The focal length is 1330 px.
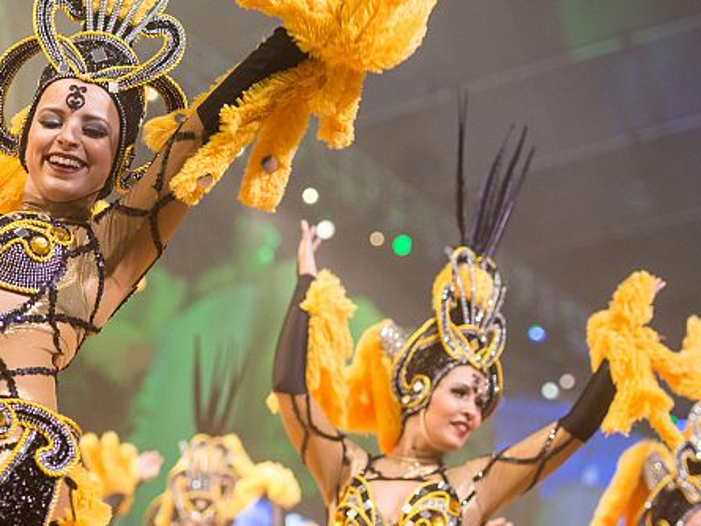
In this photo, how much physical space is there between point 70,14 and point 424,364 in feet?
5.46

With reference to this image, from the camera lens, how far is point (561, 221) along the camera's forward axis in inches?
377

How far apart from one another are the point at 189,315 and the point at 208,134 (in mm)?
4505

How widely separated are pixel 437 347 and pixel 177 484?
218 cm

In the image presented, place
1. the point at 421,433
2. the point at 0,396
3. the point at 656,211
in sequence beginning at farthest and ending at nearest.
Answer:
the point at 656,211, the point at 421,433, the point at 0,396

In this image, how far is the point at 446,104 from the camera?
8.30 m

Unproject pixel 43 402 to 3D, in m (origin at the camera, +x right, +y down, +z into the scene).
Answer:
(-0.53, 0.24, 2.29)

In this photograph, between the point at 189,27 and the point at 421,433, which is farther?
the point at 189,27

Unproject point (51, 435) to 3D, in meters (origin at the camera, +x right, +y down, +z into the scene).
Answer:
(-0.50, 0.29, 2.23)

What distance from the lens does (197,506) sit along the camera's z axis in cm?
562

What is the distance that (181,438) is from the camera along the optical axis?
6.78 metres

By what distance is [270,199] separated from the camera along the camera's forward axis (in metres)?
2.68

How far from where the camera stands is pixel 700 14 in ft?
25.8

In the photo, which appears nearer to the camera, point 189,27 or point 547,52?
point 189,27

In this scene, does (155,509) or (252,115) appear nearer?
(252,115)

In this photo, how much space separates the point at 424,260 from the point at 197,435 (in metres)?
2.82

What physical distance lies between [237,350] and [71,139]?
4650 mm

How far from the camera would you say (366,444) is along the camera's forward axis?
8369mm

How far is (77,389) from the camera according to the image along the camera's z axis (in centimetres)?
625

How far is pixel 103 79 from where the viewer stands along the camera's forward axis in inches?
102

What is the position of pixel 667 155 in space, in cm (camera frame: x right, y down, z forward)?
(215, -73, 907)

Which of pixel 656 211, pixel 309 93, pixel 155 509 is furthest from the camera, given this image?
pixel 656 211

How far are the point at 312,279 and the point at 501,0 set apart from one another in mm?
4059
